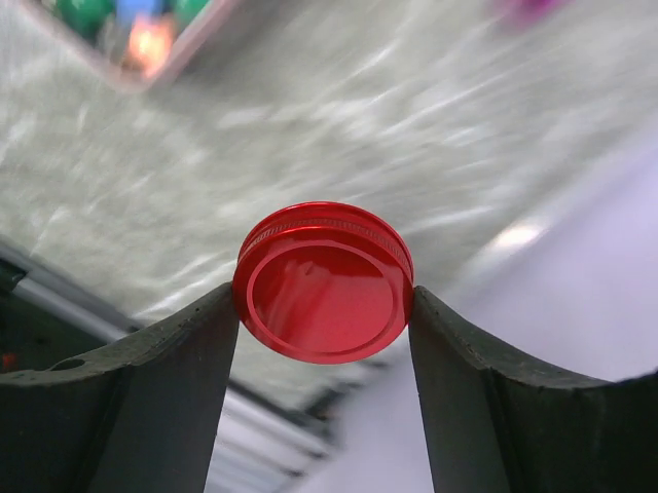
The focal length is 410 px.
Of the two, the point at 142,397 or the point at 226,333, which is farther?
the point at 226,333

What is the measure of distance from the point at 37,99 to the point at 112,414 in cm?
20.1

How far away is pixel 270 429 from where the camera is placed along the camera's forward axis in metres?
0.33

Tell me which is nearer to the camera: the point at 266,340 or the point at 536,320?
the point at 266,340

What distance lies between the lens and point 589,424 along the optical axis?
0.05 m

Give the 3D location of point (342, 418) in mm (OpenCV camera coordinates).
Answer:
(5, 156, 362)

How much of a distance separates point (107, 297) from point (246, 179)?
12.0 cm

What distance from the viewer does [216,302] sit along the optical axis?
12.3 centimetres

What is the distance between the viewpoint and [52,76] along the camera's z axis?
19.6 centimetres

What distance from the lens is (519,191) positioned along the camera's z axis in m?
0.27

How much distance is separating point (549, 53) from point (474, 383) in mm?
227

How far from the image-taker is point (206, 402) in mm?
111

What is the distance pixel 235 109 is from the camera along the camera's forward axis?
217 millimetres

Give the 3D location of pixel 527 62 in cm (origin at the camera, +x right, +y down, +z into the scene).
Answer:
(11.0, -10.5, 23.0)

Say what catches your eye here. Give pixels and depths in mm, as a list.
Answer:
- round red lid (325, 283): 135 mm

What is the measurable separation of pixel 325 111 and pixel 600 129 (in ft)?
0.59

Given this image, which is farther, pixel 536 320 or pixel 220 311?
pixel 536 320

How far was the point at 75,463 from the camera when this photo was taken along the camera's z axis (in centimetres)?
6.1
